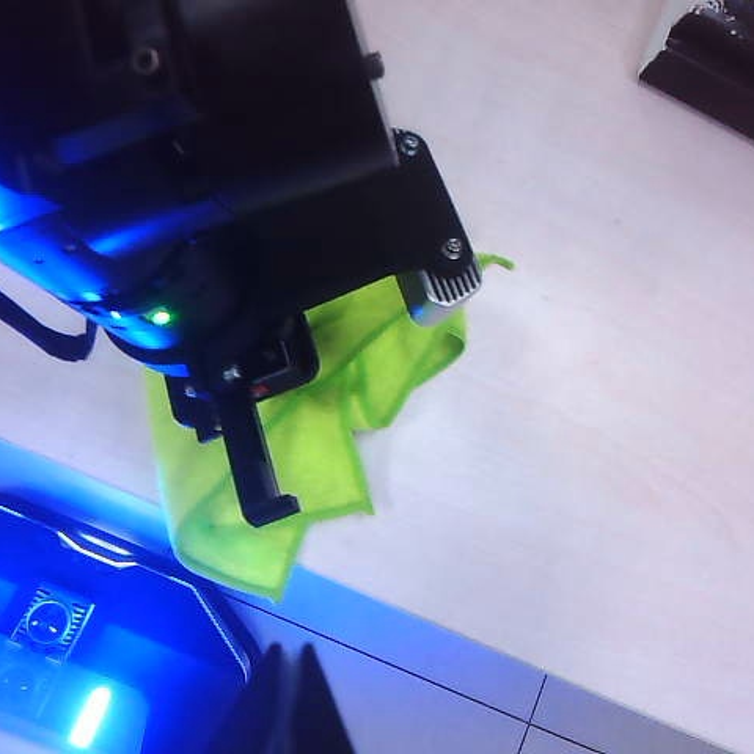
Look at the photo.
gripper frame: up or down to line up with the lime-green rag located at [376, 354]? down
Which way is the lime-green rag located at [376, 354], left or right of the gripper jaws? right
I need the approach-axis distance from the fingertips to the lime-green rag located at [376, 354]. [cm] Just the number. 24.0
